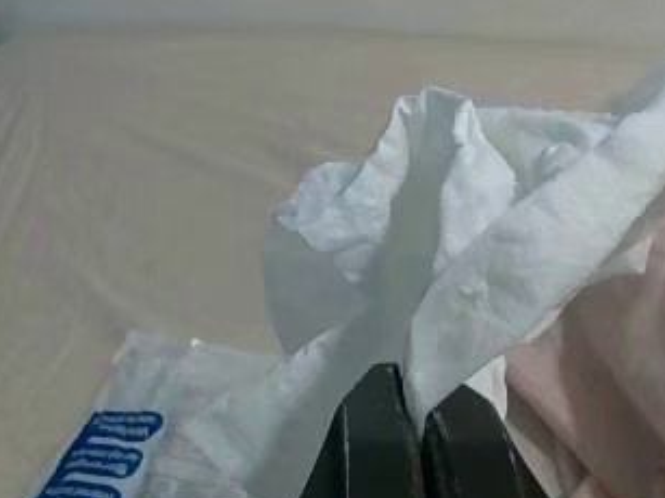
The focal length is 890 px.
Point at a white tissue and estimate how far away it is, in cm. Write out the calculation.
Location: (427, 254)
Opposite edges: (229, 470), (581, 112)
Apparent size = √((581 - 229)² + (470 - 112)²) = 502 px
Physical size ≈ 7.1 cm
Distance from the camera = focal length × physical size / apparent size = 890 × 7.1 / 502 = 12.6 cm
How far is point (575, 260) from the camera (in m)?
0.102
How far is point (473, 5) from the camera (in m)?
0.862
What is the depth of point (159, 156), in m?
0.758
